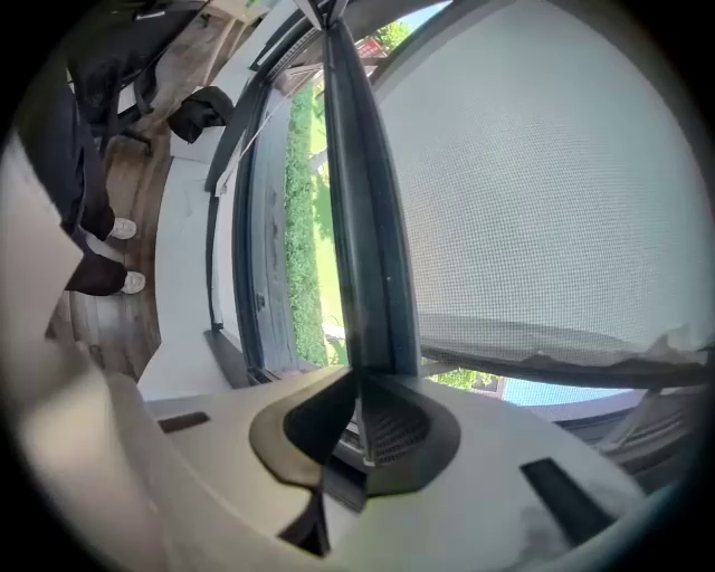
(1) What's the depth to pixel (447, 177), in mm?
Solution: About 276 mm from the camera.
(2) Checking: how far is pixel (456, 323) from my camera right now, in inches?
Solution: Looks like 11.4 in.
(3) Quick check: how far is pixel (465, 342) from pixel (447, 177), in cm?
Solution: Around 31.5 cm.
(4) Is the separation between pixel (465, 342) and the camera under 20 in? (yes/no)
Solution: Yes.
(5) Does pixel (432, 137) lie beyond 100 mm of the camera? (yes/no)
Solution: Yes.
